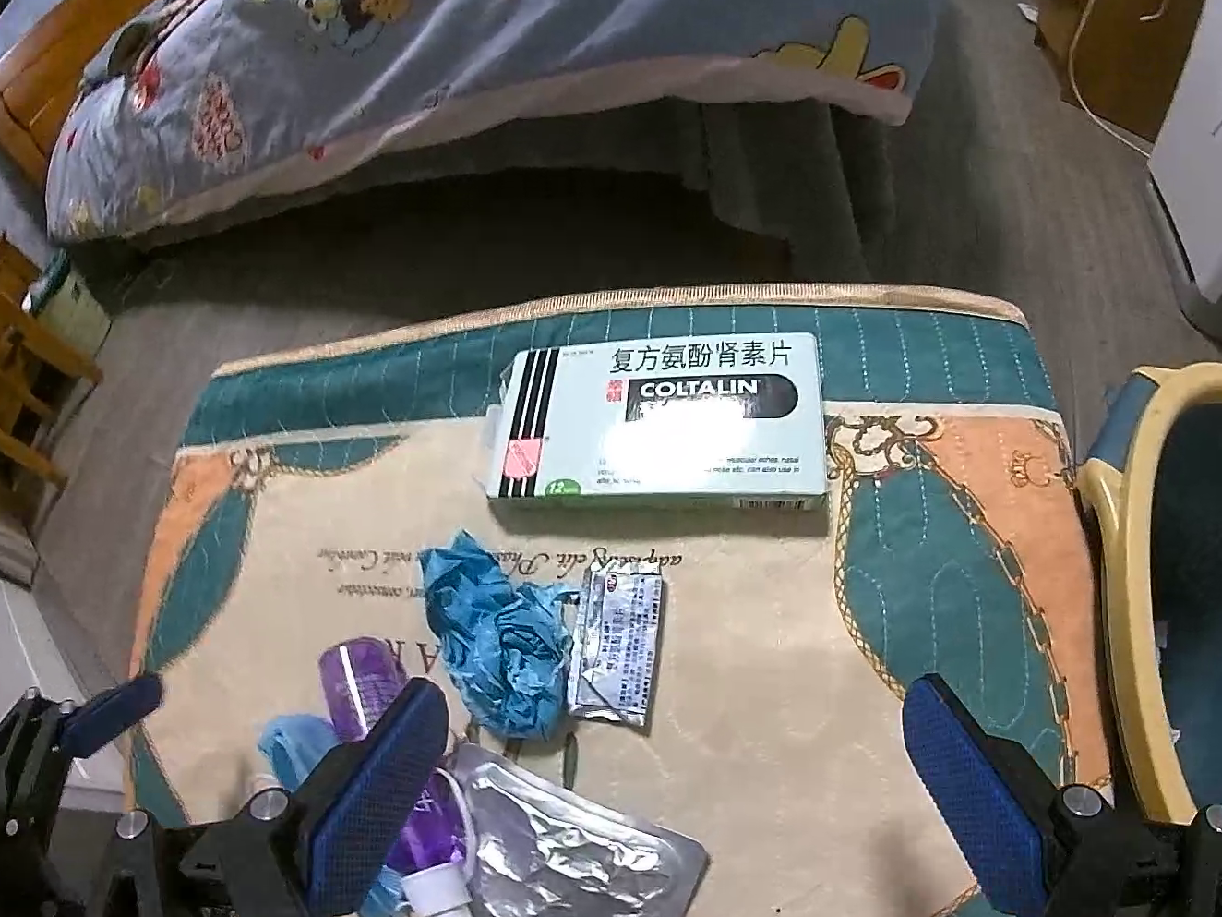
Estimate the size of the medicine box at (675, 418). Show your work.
Real span: about 12.8 cm
Endpoints: (496, 421), (822, 416)
Apparent span = sqrt((822 - 496)^2 + (421 - 416)^2) = 326 px
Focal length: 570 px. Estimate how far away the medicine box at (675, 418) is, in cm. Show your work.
Distance from the camera = focal length * real span / apparent span = 570 * 12.8 / 326 = 22.4 cm
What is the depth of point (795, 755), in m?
0.181
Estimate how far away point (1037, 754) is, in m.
0.165
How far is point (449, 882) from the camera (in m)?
0.154
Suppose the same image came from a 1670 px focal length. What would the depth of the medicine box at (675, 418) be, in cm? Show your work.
Distance from the camera = focal length * real span / apparent span = 1670 * 12.8 / 326 = 65.6 cm
